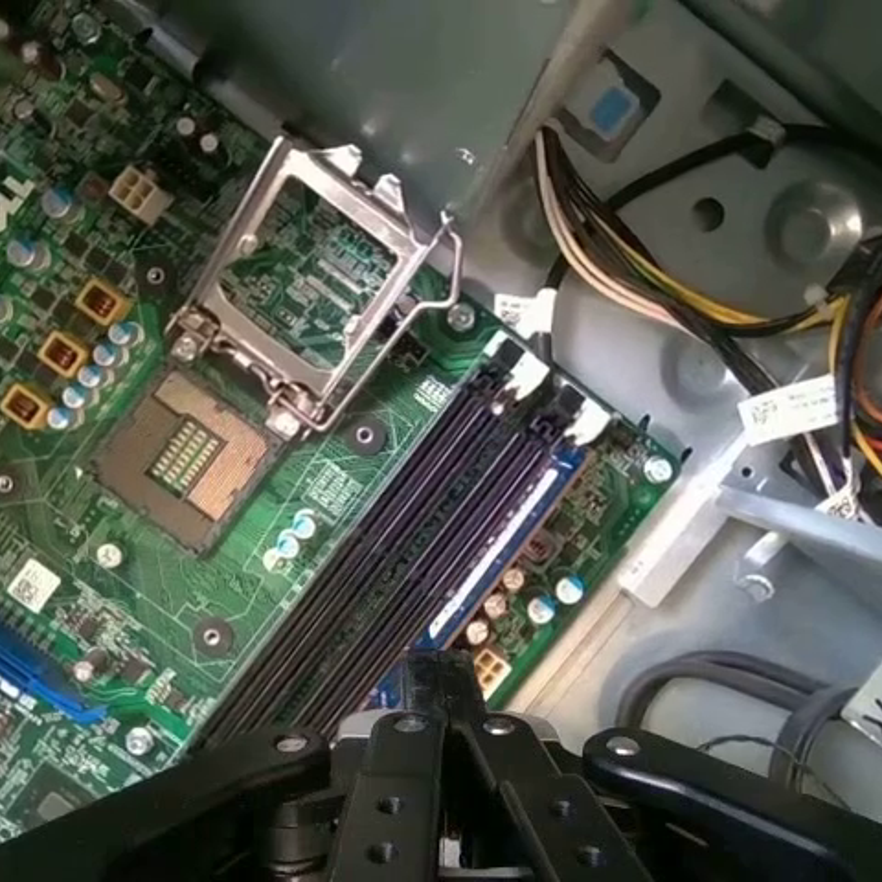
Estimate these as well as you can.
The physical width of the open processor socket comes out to 4.0 cm.
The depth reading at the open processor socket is 21.1 cm.
